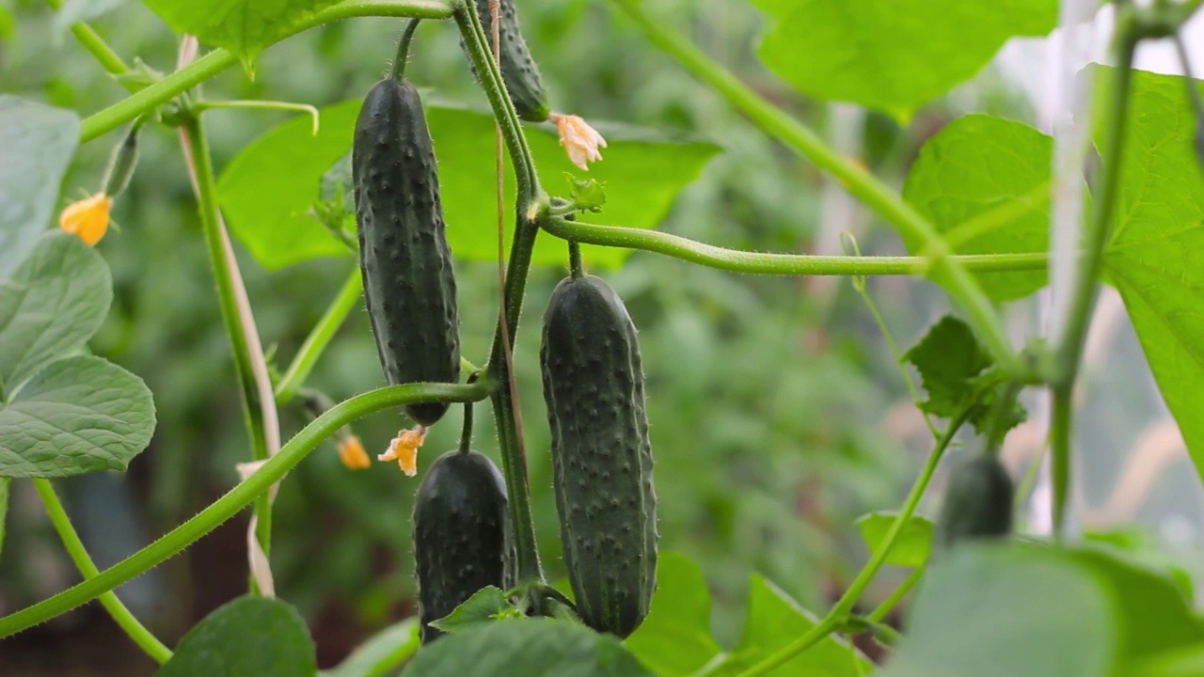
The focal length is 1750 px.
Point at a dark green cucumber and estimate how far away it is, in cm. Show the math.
Position in the image: (601, 453)
Endpoints: (583, 276), (619, 634)
Size in pixels = √((619 − 583)² + (634 − 276)²) = 360 px
Real size ≈ 10.7 cm
Distance from the camera = focal length × real size / size in pixels = 1750 × 10.7 / 360 = 52.0 cm
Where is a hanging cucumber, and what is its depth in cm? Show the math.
Position in the image: (406, 241)
Endpoints: (409, 28), (428, 422)
Size in pixels = √((428 − 409)² + (422 − 28)²) = 394 px
Real size ≈ 11.8 cm
Distance from the camera = focal length × real size / size in pixels = 1750 × 11.8 / 394 = 52.4 cm
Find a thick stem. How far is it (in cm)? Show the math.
Position in the image: (770, 260)
Endpoints: (540, 224), (1041, 268)
Size in pixels = √((1041 − 540)² + (268 − 224)²) = 503 px
Real size ≈ 14.4 cm
Distance from the camera = focal length × real size / size in pixels = 1750 × 14.4 / 503 = 50.1 cm
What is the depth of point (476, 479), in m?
0.54
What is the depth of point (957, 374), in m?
0.55
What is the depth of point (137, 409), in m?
0.52
